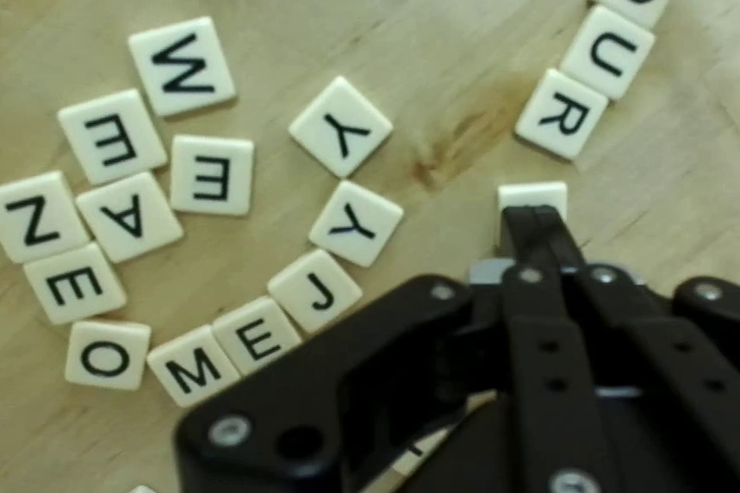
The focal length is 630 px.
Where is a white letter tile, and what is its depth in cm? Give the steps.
Pixel: (127, 211)
Edges: (95, 234), (166, 198)
Span in pixels = sqrt((166 - 95)^2 + (234 - 198)^2) = 80 px
Real span ≈ 1.9 cm
Distance = focal length * real span / span in pixels = 630 * 1.9 / 80 = 15.0 cm
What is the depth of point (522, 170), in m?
0.17
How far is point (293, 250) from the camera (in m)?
0.17
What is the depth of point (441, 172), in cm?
16.6
